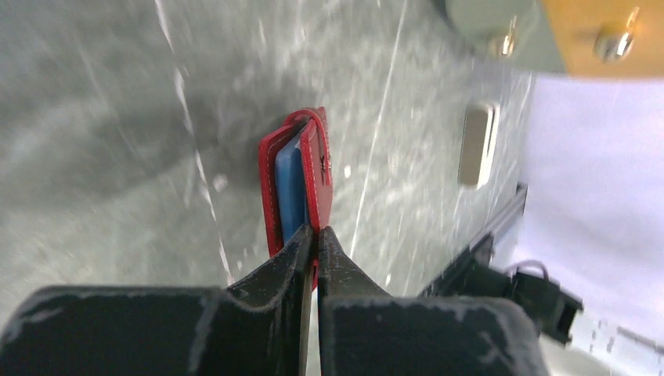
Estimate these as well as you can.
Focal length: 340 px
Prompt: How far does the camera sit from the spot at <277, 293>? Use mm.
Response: Approximately 76 millimetres

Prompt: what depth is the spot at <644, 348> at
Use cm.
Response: Approximately 44.5 centimetres

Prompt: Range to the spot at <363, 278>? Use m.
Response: Approximately 0.088 metres

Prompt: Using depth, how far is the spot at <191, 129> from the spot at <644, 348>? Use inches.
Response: Approximately 23.9 inches

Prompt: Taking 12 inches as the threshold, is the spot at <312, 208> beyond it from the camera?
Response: No

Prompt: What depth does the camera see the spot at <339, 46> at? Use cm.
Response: Approximately 23.6 centimetres

